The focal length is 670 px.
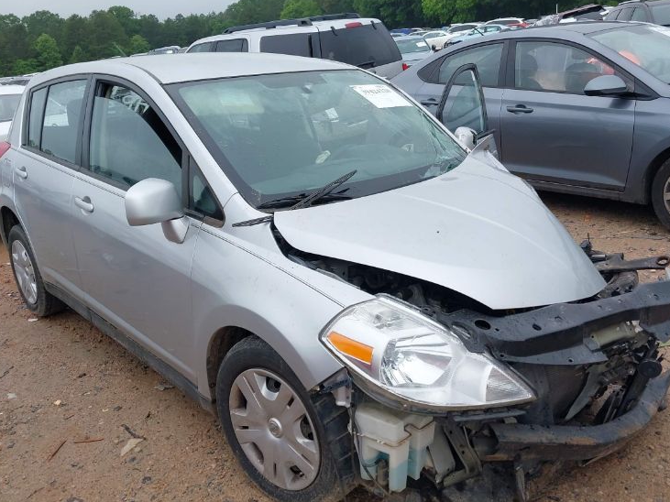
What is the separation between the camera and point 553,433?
2.26 metres

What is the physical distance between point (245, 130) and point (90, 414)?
1808 mm

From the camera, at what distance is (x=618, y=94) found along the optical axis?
5374mm

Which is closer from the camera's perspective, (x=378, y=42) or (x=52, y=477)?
(x=52, y=477)

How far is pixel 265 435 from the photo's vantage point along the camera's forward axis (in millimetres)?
2678

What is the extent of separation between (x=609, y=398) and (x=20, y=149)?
3.95 m

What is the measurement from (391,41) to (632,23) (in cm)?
435

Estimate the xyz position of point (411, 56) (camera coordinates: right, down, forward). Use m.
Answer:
(1.77, -4.48, 15.45)

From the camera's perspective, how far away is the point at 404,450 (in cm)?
221

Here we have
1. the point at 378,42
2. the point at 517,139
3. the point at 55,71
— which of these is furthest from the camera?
the point at 378,42

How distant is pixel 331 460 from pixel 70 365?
2.49m

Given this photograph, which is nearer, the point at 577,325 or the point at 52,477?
the point at 577,325

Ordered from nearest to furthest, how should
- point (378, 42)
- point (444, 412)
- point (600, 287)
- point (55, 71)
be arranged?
point (444, 412), point (600, 287), point (55, 71), point (378, 42)

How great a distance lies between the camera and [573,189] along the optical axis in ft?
19.0

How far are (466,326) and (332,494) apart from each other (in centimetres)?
84

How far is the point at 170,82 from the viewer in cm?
320

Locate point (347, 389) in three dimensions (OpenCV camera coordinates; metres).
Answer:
(0.04, 0.47, 2.26)

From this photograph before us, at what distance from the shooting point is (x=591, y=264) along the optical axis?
280 centimetres

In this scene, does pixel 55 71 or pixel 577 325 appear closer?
pixel 577 325

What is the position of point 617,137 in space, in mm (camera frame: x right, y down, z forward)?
(2250, -902, 5370)

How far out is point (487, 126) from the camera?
441cm

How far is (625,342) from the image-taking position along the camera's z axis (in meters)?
2.43

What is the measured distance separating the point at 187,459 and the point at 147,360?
60 cm
